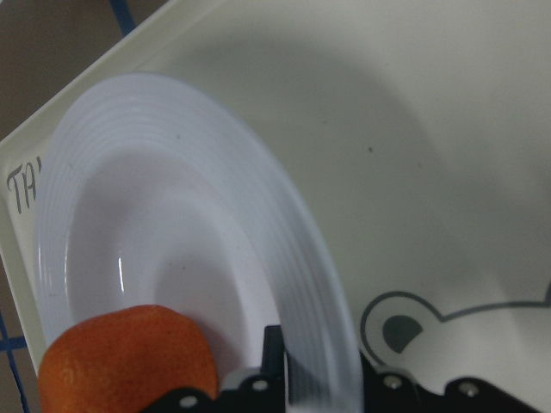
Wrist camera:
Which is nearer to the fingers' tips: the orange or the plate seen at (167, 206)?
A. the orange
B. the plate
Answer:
A
